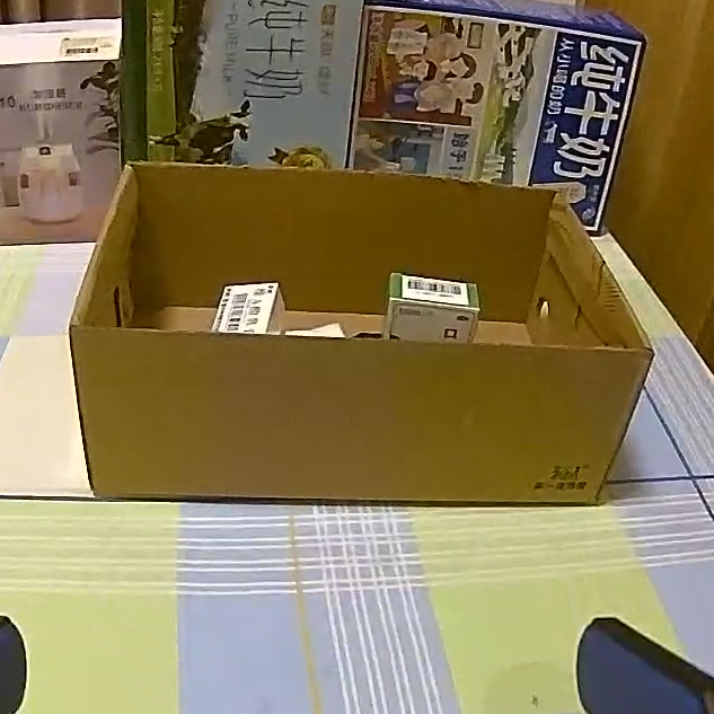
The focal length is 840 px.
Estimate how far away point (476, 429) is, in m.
0.49
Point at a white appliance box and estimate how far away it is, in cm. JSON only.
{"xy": [37, 133], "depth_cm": 67.0}
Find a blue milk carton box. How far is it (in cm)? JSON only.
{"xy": [499, 99], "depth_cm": 73.7}
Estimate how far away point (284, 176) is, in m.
0.60
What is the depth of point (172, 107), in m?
0.68
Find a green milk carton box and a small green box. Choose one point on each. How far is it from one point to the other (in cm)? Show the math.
Green milk carton box: at (239, 47), depth ≈ 64.7 cm
Small green box: at (431, 307), depth ≈ 50.3 cm
Difference across the image ≈ 27.1 cm
Depth difference = 64.7 - 50.3 = 14.4 cm
Straight-line distance = sqrt(difference across the image^2 + depth difference^2) = sqrt(27.1^2 + 14.4^2) = 30.7 cm
